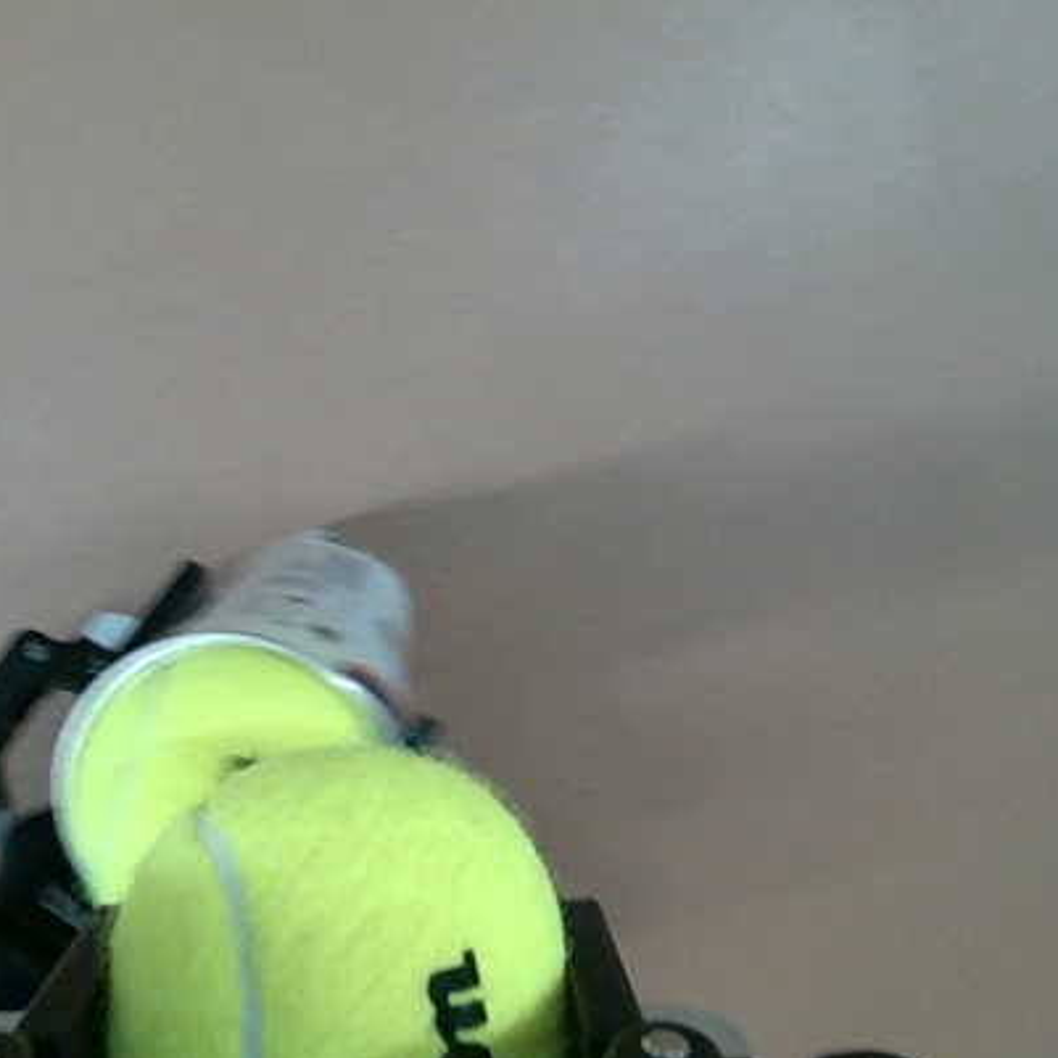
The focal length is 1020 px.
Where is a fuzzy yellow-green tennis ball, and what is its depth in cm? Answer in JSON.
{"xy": [154, 737], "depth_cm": 23.9}
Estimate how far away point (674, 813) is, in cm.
44.2
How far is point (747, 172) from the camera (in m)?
0.384
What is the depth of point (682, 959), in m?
0.457
